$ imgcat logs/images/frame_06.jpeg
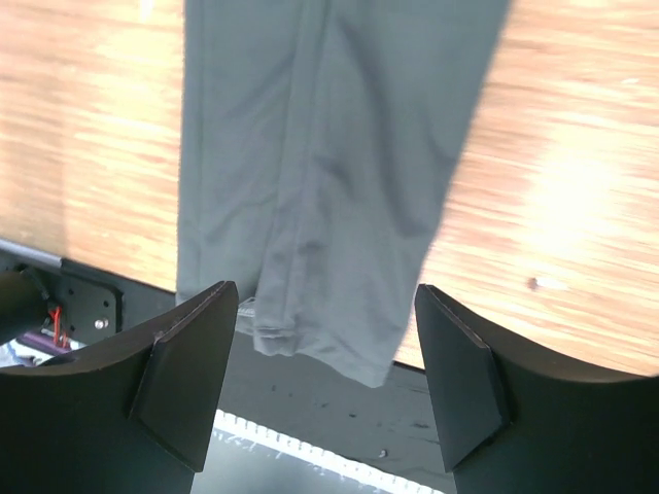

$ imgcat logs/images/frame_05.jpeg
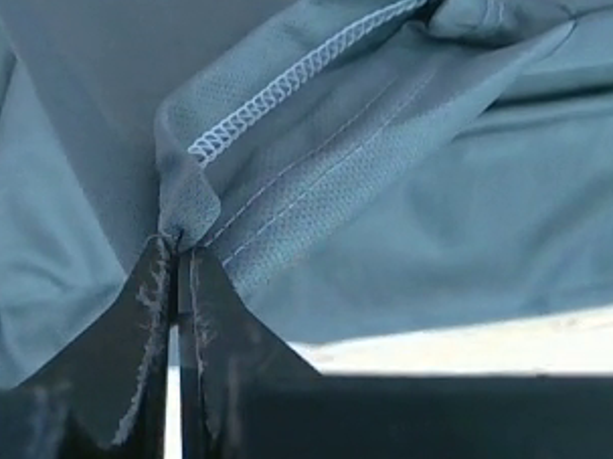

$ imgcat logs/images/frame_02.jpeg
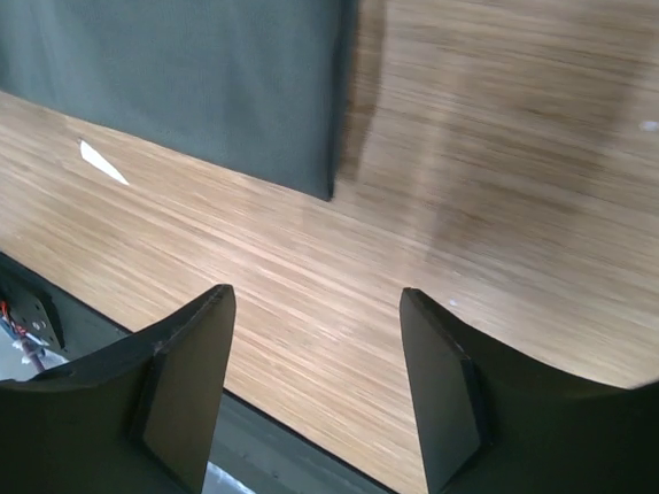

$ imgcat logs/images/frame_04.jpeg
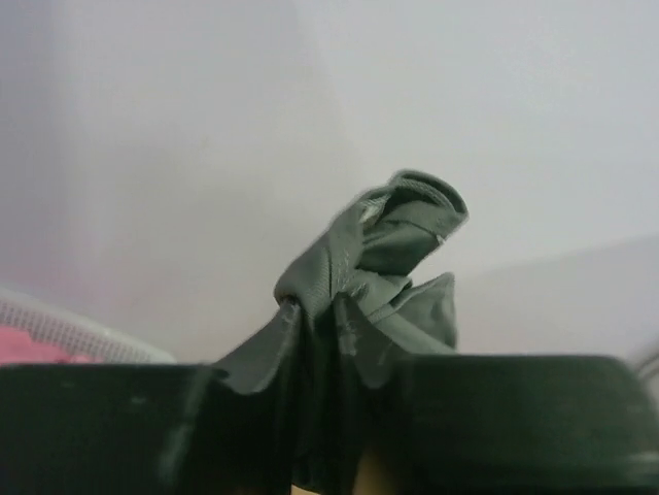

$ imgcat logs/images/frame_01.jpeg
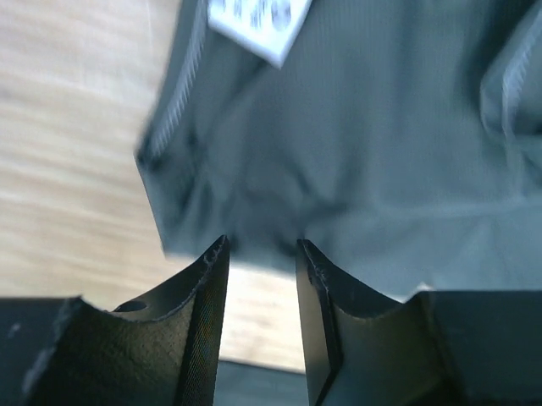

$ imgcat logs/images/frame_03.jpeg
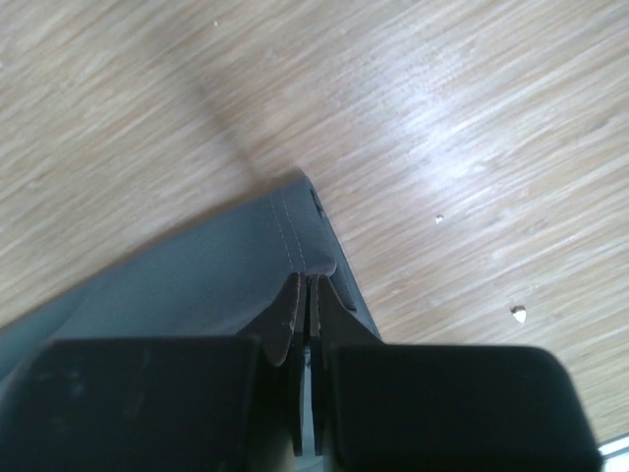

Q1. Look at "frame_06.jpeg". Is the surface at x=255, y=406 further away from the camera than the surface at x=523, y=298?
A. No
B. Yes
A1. B

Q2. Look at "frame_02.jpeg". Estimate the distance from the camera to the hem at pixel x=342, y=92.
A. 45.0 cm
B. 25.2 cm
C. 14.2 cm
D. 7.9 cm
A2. C

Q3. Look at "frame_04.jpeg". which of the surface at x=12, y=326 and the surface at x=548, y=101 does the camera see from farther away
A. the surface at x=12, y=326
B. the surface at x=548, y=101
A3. A

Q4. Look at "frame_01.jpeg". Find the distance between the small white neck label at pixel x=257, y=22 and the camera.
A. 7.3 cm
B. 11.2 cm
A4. B

